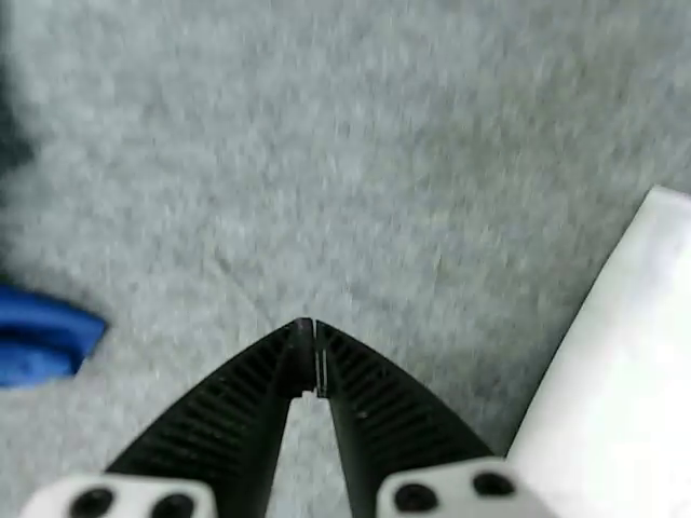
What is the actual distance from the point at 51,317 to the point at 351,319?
11.7 centimetres

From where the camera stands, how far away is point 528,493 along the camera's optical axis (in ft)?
0.242

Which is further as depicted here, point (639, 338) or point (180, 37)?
point (639, 338)

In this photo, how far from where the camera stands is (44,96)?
7.10 inches

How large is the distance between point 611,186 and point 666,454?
0.426ft

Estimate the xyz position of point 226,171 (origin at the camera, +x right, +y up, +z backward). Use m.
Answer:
(-0.041, 0.032, -0.190)

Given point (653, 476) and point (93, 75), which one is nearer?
point (93, 75)

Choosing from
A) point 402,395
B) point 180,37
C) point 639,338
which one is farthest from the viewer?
point 639,338

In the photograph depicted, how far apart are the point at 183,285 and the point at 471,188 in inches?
4.85

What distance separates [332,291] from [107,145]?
0.104 metres

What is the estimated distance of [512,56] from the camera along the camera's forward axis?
0.604 feet

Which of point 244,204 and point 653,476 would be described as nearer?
point 244,204

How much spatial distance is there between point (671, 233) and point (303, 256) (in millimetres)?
150

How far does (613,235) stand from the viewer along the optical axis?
0.662 feet

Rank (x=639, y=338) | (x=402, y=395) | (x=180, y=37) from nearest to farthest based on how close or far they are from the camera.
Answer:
(x=402, y=395)
(x=180, y=37)
(x=639, y=338)

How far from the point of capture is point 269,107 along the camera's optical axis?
0.606ft

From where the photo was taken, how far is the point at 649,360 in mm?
214

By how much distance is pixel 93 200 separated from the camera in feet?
0.626

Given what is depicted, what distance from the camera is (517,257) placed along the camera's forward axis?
20.3 centimetres

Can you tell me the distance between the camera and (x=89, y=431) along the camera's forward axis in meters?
0.218

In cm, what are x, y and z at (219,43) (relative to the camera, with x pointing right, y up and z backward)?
(-4.1, 7.6, -17.9)

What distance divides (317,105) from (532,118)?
82 millimetres

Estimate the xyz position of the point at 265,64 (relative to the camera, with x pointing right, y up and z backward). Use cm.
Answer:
(-2.5, 6.9, -18.2)
